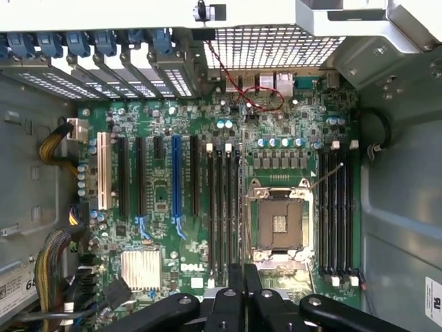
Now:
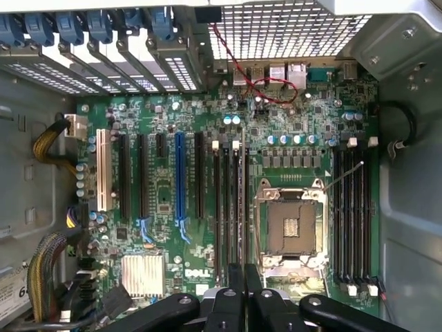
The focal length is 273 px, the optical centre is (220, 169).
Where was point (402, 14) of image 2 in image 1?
[371, 36]
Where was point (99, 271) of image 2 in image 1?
[99, 266]
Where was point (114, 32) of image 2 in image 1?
[118, 45]
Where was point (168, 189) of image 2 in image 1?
[164, 188]
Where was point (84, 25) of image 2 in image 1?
[91, 39]
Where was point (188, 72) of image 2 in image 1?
[185, 80]
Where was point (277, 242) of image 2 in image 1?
[267, 237]
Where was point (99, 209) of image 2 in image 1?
[100, 207]
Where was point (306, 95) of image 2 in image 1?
[294, 101]
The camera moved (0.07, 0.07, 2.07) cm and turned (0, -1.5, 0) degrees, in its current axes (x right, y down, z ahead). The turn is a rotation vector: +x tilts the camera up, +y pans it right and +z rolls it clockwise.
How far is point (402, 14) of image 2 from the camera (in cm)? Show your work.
Match in image 1: (371, 36)
Lens distortion: small
Without the rotation = (371, 36) rotated by (0, 1.5, 0) degrees = (380, 34)
Disparity in x = 380 - 402 = -22 px
Pixels from centre = 380 - 220 = 160 px
Depth = (focal length * move right - pixels from centre * move ahead) / disparity = (273 * 0.07 - 160 * 2.07) / (-22) = (19.11 - 331.2) / (-22) = -312.09 / (-22) = 14.2 cm
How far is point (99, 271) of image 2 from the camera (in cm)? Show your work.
Match in image 1: (99, 266)
Lens distortion: small
Without the rotation = (99, 266) rotated by (0, 1.5, 0) degrees = (107, 265)
Disparity in x = 107 - 99 = 8 px, too small to triangulate
Estimated depth ≈ 29.9 cm
